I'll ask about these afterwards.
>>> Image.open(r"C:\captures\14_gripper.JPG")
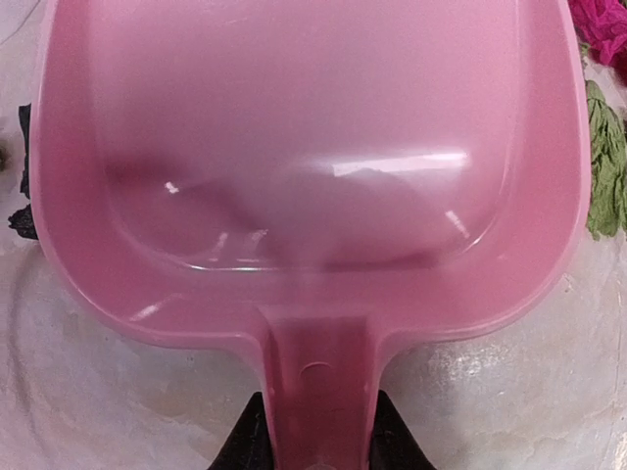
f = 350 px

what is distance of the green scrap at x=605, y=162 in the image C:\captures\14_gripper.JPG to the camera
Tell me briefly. I'd estimate 3.7 inches.
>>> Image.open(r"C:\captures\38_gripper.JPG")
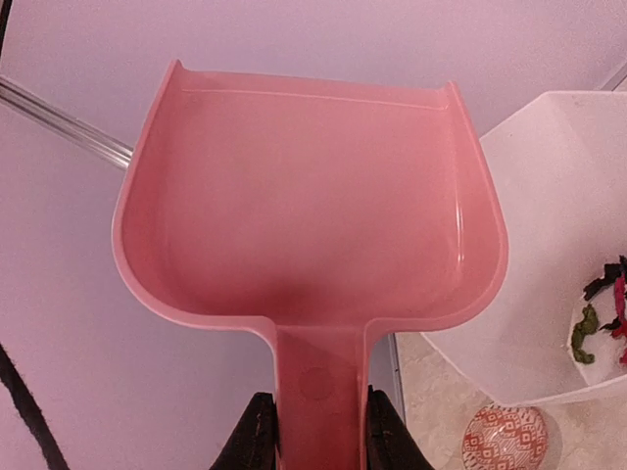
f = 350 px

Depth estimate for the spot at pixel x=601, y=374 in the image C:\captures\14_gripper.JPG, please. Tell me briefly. The spot at pixel x=601, y=374 in the image C:\captures\14_gripper.JPG sits about 3.9 inches away.
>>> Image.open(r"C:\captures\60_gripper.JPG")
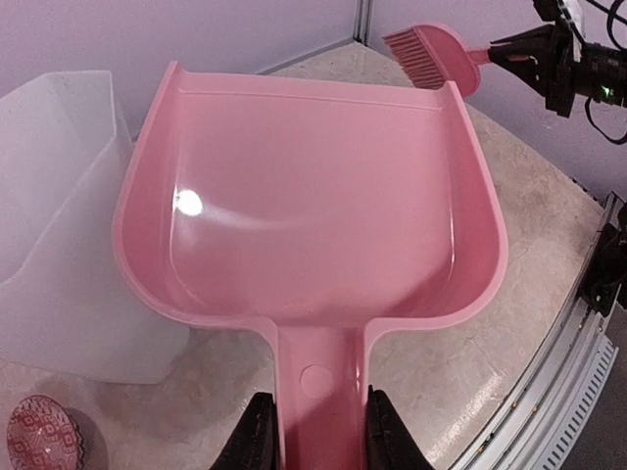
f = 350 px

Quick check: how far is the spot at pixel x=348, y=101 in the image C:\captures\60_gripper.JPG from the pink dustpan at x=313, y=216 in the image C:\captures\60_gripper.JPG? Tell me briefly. I get 2.4 inches.
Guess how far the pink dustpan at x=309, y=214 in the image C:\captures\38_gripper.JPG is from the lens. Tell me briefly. That's 5.5 inches.
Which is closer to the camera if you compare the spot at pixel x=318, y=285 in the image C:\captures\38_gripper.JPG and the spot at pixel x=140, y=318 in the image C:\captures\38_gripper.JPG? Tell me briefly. Pretty sure it's the spot at pixel x=318, y=285 in the image C:\captures\38_gripper.JPG.
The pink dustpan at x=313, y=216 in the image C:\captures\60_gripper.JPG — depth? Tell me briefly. It's roughly 5.6 inches from the lens.
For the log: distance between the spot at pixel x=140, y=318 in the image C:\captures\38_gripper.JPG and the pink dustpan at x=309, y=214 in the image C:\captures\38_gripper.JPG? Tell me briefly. They're about 15.8 inches apart.
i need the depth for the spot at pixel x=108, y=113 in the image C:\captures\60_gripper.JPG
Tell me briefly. Maybe 8.6 inches.
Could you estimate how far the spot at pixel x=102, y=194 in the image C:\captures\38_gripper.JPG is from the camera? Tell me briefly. 20.4 inches from the camera.
